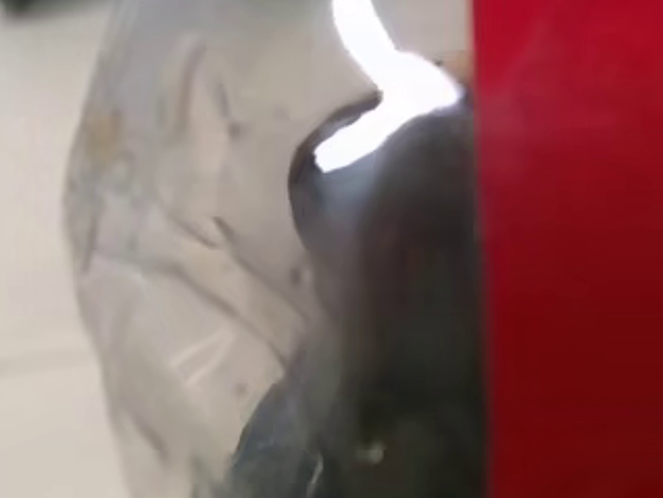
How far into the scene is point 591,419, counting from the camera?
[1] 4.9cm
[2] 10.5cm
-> [2] 10.5cm
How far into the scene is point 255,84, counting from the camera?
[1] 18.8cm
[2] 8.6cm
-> [1] 18.8cm
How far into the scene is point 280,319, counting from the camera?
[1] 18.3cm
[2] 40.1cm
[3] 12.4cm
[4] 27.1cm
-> [3] 12.4cm
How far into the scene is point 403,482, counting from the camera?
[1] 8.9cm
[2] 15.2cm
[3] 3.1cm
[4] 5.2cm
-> [1] 8.9cm
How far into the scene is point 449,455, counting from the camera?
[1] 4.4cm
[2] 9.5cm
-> [2] 9.5cm
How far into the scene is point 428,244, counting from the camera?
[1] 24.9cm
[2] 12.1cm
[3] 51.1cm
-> [2] 12.1cm
